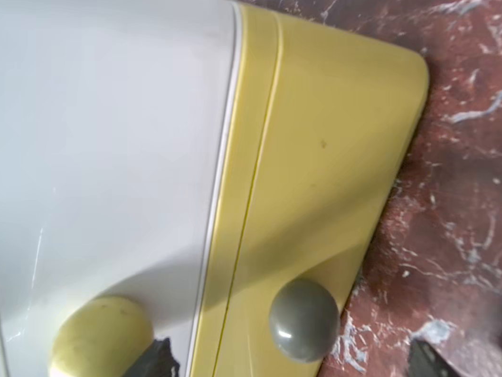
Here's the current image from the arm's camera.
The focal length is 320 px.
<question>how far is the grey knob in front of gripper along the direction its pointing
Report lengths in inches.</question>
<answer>0.9</answer>
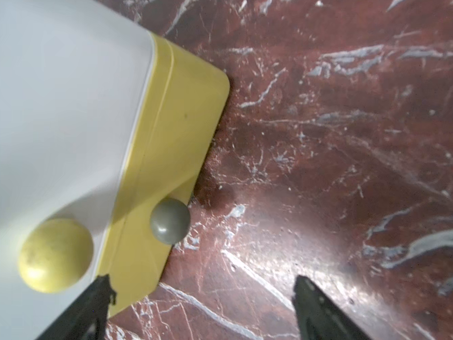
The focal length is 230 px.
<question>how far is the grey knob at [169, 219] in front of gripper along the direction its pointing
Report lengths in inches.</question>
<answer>2.1</answer>
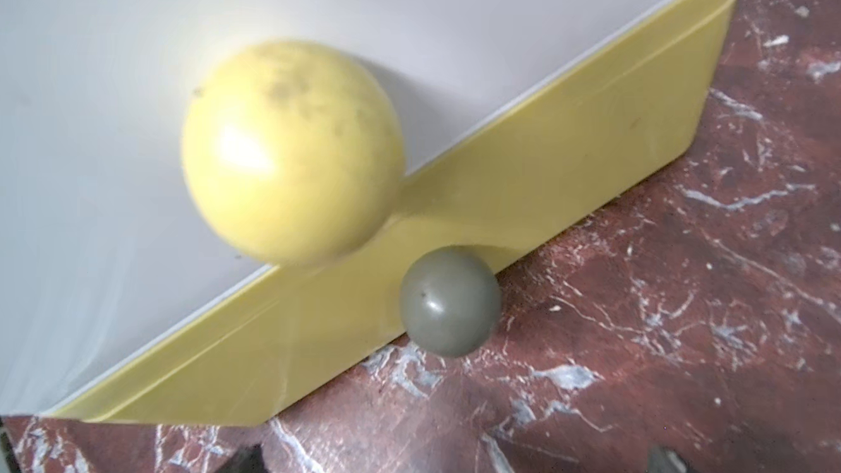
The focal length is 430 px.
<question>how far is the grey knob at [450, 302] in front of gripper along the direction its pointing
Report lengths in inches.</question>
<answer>1.1</answer>
